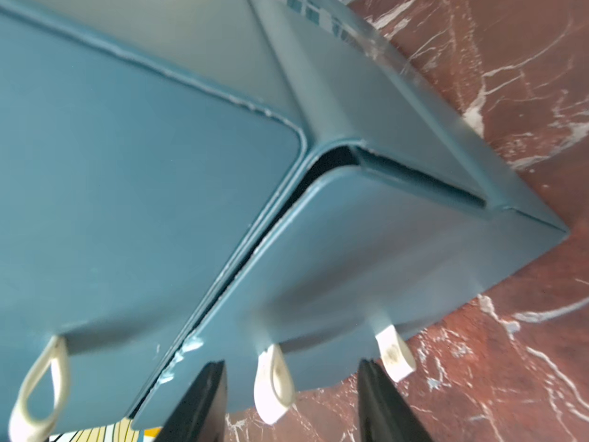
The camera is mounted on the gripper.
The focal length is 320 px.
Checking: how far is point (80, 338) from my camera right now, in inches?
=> Roughly 3.9 inches
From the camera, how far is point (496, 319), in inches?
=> Roughly 6.8 inches
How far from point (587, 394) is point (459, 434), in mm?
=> Roughly 66 millimetres
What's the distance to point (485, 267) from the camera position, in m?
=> Roughly 0.144 metres
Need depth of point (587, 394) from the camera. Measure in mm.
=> Roughly 143 millimetres
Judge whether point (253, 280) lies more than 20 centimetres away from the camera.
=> No
